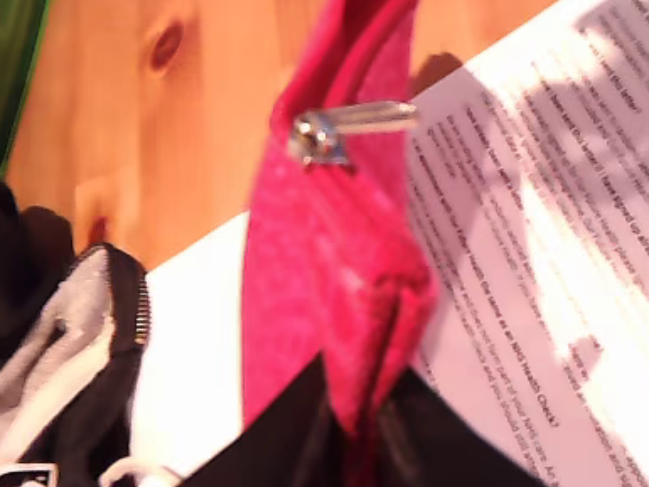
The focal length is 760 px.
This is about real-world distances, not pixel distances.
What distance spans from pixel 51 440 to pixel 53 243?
0.104 m

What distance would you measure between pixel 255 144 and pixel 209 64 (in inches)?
2.36

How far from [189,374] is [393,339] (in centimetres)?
25.8

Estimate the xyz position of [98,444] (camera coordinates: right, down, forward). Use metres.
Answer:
(-0.100, 0.088, 0.345)

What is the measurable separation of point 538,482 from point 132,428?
301 mm

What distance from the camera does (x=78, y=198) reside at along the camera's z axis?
16.61 inches

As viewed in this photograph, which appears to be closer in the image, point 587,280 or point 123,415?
point 587,280

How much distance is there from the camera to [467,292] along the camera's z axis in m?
0.287

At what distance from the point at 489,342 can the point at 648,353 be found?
0.053m

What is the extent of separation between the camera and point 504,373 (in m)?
0.273

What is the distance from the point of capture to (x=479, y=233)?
0.290 meters

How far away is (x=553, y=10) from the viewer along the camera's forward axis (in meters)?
0.296

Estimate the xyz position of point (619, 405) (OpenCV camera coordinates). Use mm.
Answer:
(96, 52, 251)

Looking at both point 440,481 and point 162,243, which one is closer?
point 440,481

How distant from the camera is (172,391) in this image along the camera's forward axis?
1.156 ft

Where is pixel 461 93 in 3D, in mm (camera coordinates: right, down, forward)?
(56, -62, 309)

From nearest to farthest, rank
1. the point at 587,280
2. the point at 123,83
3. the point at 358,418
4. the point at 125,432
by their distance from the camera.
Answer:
the point at 358,418 < the point at 587,280 < the point at 125,432 < the point at 123,83

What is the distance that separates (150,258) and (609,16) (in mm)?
236

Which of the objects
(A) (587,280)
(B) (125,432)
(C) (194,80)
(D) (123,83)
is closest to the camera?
(A) (587,280)

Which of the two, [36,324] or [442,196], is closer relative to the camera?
[442,196]

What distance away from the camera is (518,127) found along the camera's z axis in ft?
0.959

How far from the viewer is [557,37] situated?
0.292 meters

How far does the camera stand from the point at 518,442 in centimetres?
26.5
